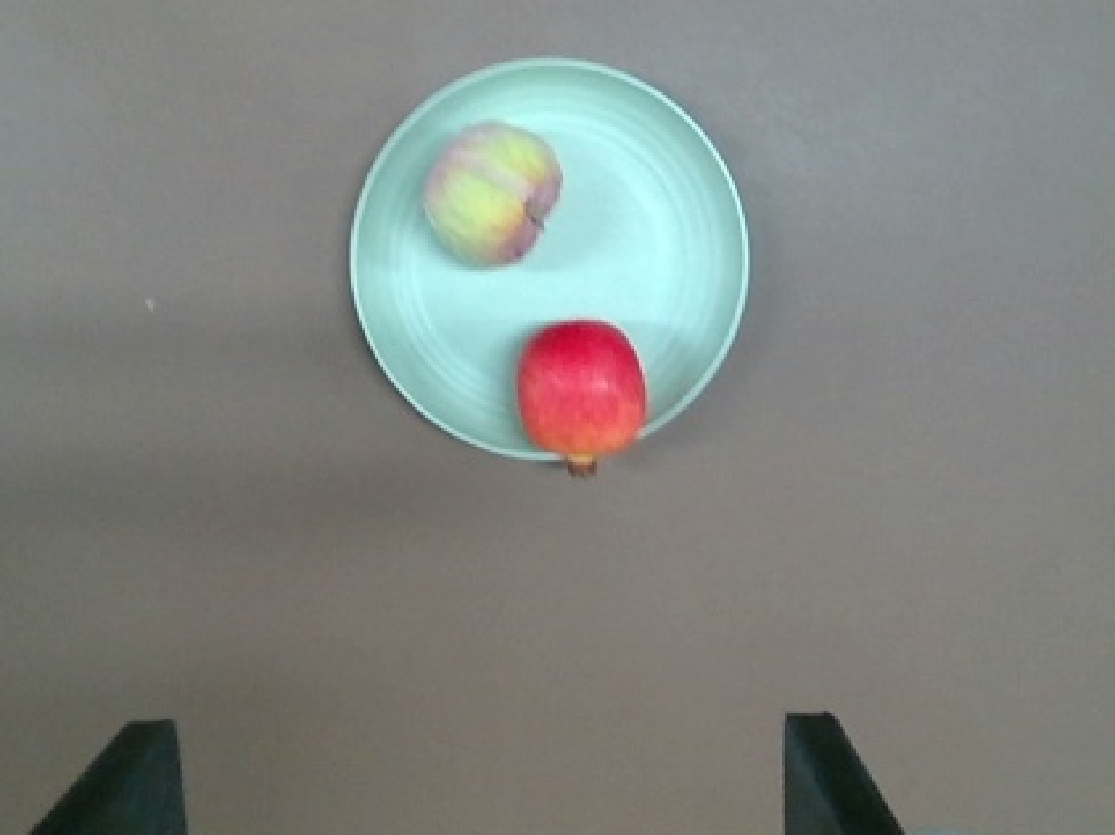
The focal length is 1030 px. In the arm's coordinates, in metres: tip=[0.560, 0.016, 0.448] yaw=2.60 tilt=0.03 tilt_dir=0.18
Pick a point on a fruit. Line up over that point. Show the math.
Fruit: at (577, 373)
Going straight down, the gripper lands at: (538, 378)
Offset right in the picture ≈ 0.020 m
Offset up in the picture ≈ 0.003 m
Picture right, in the arm's axes = (cos(yaw), sin(yaw)) = (cos(2.60), sin(2.60)) = (-0.857, 0.516)
Picture up, in the arm's axes = (-sin(yaw), cos(yaw)) = (-0.516, -0.857)
Move = offset right * picture right + offset up * picture up = 0.020 * (-0.857, 0.516) + 0.003 * (-0.516, -0.857) = (-0.019, 0.008) m
Goal = tip + move = (0.560, 0.016) + (-0.019, 0.008) = (0.541, 0.024) m
Distance to move = sqrt((-0.019)^2 + 0.008^2) = 0.021 m
Already lined up (within 0.02 m)? 0.021 >= 0.02, so no
